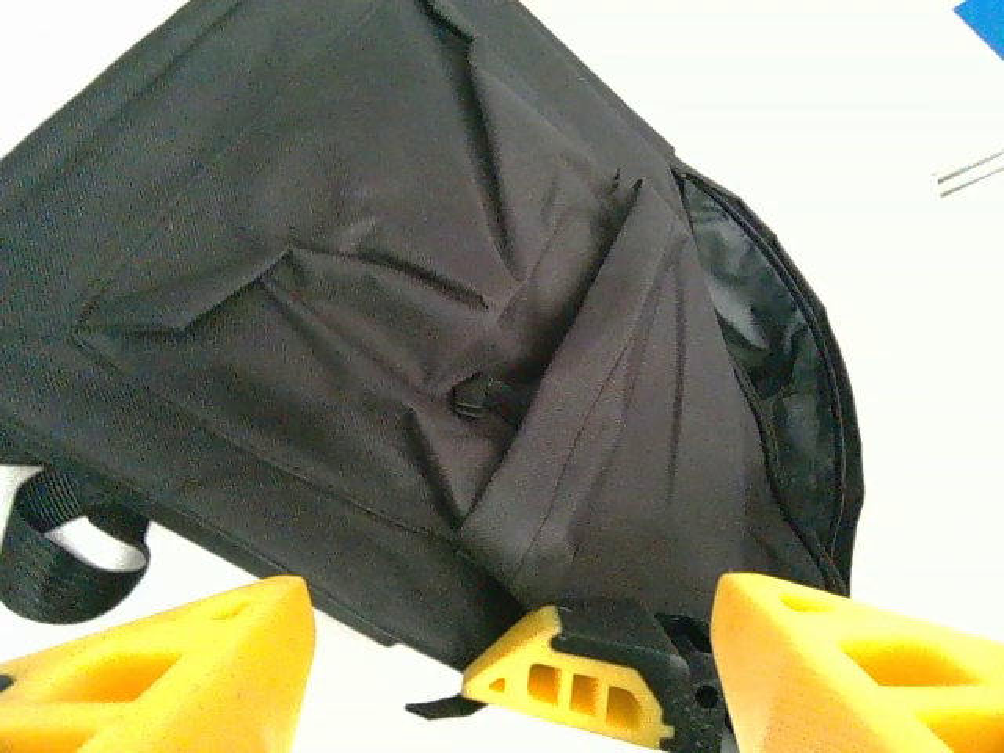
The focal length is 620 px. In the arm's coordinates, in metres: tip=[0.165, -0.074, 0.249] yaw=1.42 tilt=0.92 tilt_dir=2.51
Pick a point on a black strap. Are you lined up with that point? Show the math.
Black strap: pixel (47, 584)
Going straight down, the gripper lands at: (308, 587)
Error right in the image ≈ -0.077 m
Error up in the image ≈ 0.000 m
Image right, in the arm's axes = (cos(yaw), sin(yaw)) = (cos(1.42), sin(1.42)) = (0.150, 0.989)
Image up, in the arm's axes = (-sin(yaw), cos(yaw)) = (-0.989, 0.150)
Move = error right × image right + error up × image up = -0.077 × (0.150, 0.989) + 0.000 × (-0.989, 0.150) = (-0.012, -0.076) m
Target = tip + move = (0.165, -0.074) + (-0.012, -0.076) = (0.153, -0.150) m
Distance to move = √((-0.012)² + (-0.076)²) = 0.077 m
Lined up (within 0.02 m)? 0.077 ≥ 0.02, so no
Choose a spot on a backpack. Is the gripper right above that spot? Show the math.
Backpack: pixel (374, 309)
Going straight down, the gripper lands at: (308, 587)
Error right in the image ≈ 0.013 m
Error up in the image ≈ 0.095 m
Image right, in the arm's axes = (cos(yaw), sin(yaw)) = (cos(1.42), sin(1.42)) = (0.150, 0.989)
Image up, in the arm's axes = (-sin(yaw), cos(yaw)) = (-0.989, 0.150)
Move = error right × image right + error up × image up = 0.013 × (0.150, 0.989) + 0.095 × (-0.989, 0.150) = (-0.092, 0.027) m
Target = tip + move = (0.165, -0.074) + (-0.092, 0.027) = (0.073, -0.047) m
Distance to move = √((-0.092)² + 0.027²) = 0.096 m
Lined up (within 0.02 m)? 0.096 ≥ 0.02, so no
